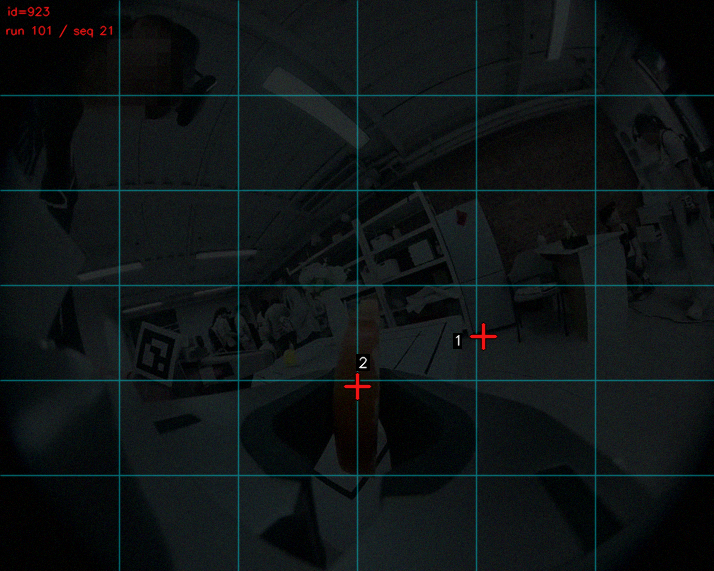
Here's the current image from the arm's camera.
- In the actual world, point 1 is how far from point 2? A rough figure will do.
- Roughly 226 centimeters.
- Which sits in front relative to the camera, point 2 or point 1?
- Point 2 is in front.
